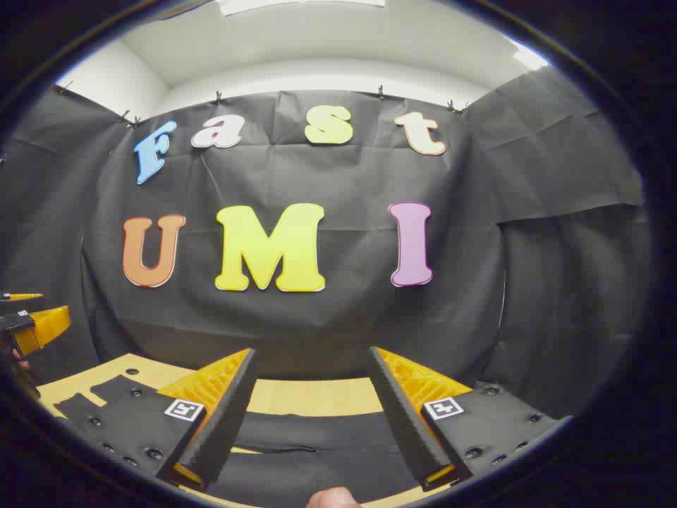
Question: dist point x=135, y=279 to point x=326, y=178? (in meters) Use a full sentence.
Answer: The real-world distance between point x=135, y=279 and point x=326, y=178 is approximately 0.770 m.

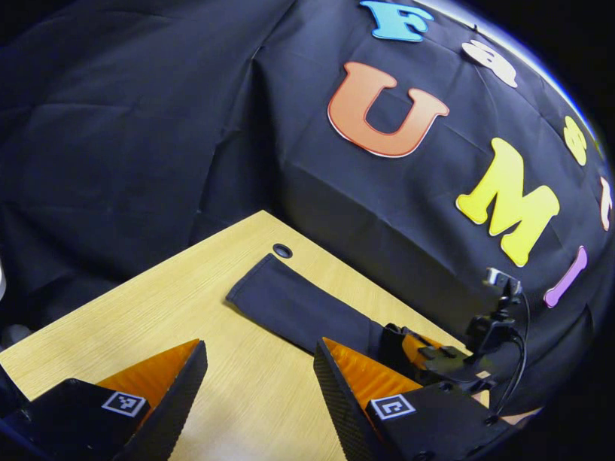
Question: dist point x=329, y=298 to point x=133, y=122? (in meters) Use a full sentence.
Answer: The real-world distance between point x=329, y=298 and point x=133, y=122 is approximately 0.718 m.

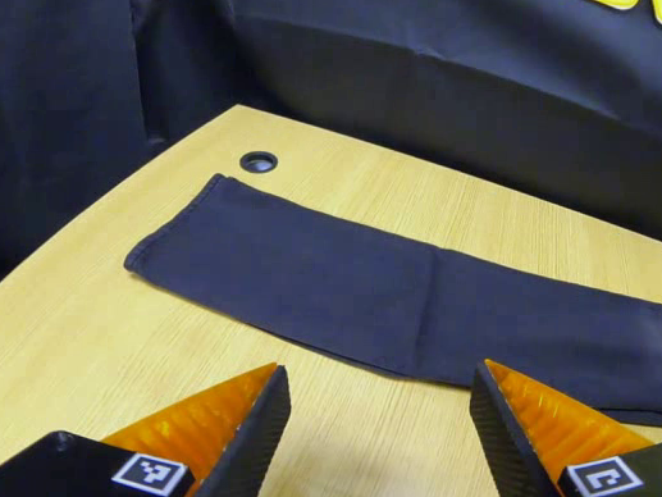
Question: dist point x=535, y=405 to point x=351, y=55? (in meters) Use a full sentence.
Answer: The real-world distance between point x=535, y=405 and point x=351, y=55 is approximately 0.590 m.

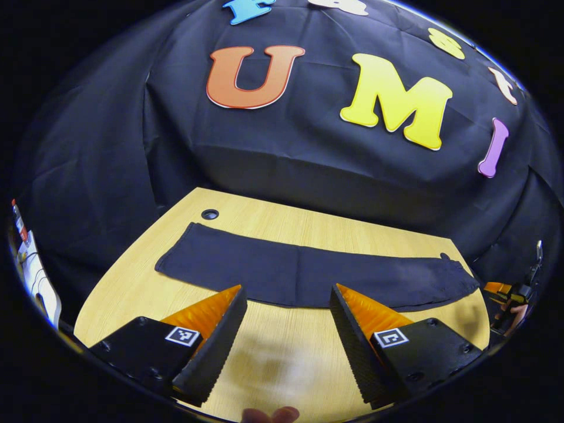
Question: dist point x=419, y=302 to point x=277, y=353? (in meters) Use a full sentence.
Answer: The real-world distance between point x=419, y=302 and point x=277, y=353 is approximately 0.343 m.

